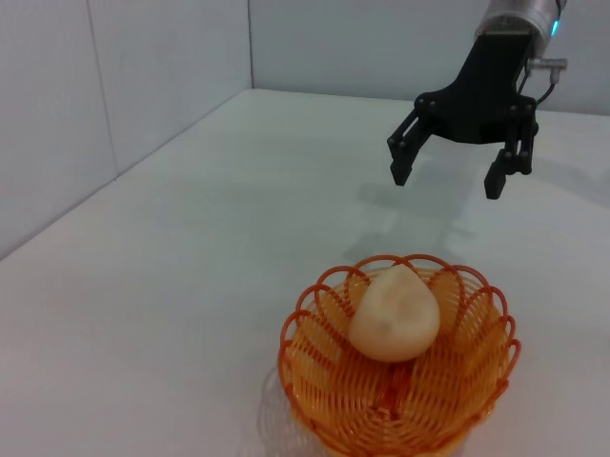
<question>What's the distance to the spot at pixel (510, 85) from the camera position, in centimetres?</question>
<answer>43.3</answer>
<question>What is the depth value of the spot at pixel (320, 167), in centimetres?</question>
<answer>67.5</answer>
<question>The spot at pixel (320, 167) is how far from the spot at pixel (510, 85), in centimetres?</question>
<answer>27.7</answer>
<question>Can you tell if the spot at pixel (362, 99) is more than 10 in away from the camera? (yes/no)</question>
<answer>Yes.</answer>
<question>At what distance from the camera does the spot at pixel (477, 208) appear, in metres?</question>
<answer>0.583</answer>
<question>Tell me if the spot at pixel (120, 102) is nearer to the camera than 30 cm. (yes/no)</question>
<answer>No.</answer>
